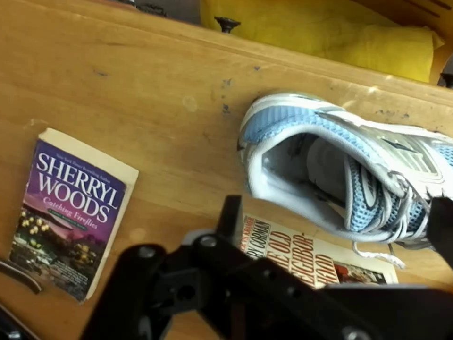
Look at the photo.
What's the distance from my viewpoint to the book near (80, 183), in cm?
Around 35.7 cm.

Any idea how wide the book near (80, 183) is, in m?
Looks like 0.105 m.

